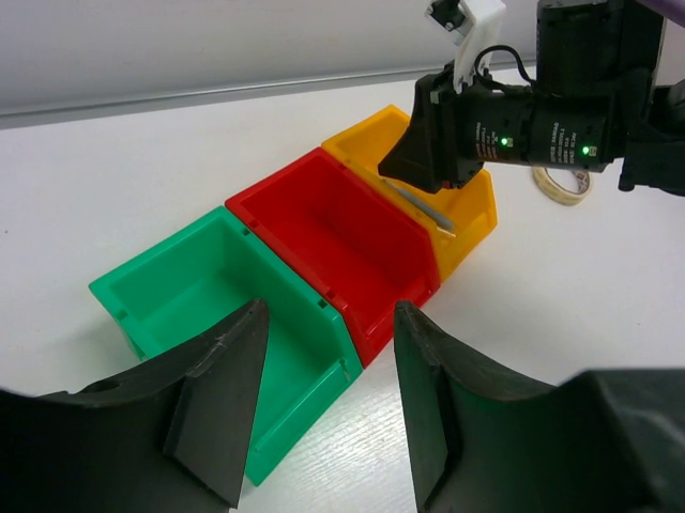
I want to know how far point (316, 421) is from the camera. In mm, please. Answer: 348
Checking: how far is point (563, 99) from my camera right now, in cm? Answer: 28.2
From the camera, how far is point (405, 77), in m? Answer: 0.662
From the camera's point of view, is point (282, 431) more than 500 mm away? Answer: No
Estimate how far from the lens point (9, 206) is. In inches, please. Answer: 15.6
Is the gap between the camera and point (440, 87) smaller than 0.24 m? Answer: No
